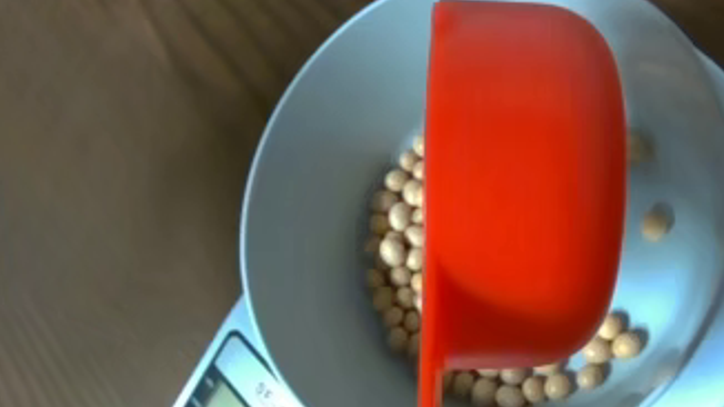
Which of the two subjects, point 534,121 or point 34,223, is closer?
point 534,121

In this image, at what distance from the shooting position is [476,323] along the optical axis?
0.303 feet

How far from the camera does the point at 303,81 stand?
19.2 cm

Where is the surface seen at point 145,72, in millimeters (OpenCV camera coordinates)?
(-100, -60, 352)

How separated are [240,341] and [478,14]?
0.596 feet

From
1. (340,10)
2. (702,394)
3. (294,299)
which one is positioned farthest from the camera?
(340,10)

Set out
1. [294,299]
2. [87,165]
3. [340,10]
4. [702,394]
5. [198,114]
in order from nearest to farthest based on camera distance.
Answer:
[702,394]
[294,299]
[340,10]
[198,114]
[87,165]

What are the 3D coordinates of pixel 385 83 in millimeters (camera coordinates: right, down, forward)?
(7, -32, 200)

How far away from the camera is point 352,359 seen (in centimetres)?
19.3

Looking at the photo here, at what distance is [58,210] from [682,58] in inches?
11.94

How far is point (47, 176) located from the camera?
37.0 centimetres

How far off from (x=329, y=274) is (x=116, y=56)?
21.2 centimetres

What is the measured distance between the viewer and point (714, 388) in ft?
0.547

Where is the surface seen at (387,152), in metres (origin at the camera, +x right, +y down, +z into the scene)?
(0.008, -0.015, 0.215)

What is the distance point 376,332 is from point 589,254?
0.389 feet

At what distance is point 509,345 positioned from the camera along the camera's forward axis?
9.4 centimetres

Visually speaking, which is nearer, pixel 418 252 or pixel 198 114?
pixel 418 252

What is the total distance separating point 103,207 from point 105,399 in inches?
3.46

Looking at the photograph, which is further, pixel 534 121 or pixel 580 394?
pixel 580 394

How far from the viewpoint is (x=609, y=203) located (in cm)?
9.6

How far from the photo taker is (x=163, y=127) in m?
0.338

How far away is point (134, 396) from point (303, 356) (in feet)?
0.515

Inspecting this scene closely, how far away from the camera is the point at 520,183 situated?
94mm
